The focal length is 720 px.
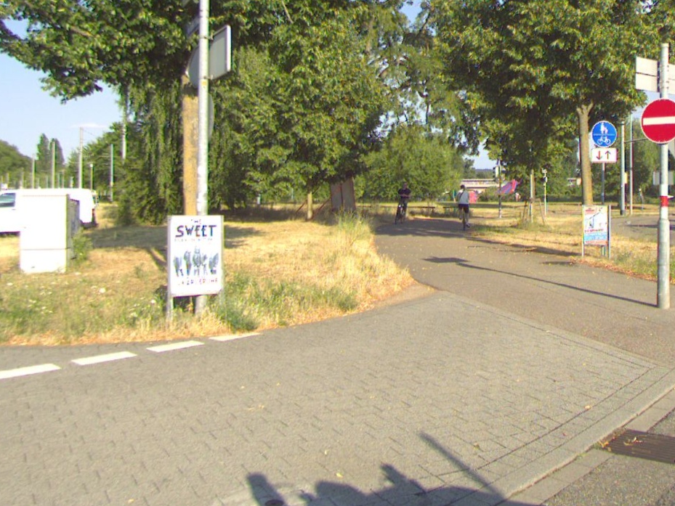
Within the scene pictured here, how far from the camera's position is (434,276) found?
40.8ft

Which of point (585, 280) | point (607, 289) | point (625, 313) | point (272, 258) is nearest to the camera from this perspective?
point (625, 313)

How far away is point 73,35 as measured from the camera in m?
10.8

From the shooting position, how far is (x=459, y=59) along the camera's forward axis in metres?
18.1

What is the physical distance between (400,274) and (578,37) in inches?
280

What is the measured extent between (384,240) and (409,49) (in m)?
18.3

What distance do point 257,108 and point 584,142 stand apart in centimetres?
1359

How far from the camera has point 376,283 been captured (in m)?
11.2

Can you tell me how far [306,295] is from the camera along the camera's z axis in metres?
9.43

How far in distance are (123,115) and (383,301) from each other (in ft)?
85.4

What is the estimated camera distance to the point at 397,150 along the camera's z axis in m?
42.0

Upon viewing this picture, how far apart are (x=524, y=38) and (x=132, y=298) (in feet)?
36.0

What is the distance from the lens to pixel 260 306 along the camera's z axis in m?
9.03

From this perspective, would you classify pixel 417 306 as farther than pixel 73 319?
Yes

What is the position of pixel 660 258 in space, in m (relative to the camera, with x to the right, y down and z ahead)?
(6.83, 0.14, 14.78)

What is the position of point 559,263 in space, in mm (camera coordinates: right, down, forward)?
(4717, 235, 14989)

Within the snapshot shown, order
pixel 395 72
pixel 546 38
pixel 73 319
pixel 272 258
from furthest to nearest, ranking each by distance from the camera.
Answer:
pixel 395 72 > pixel 546 38 > pixel 272 258 > pixel 73 319

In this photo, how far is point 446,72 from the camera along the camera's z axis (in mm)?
18475

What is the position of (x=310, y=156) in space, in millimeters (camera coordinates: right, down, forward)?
(-1079, -3824, 29631)

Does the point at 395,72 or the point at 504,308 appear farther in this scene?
the point at 395,72

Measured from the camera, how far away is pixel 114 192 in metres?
37.2

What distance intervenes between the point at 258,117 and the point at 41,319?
20.2 meters

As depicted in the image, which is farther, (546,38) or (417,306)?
(546,38)
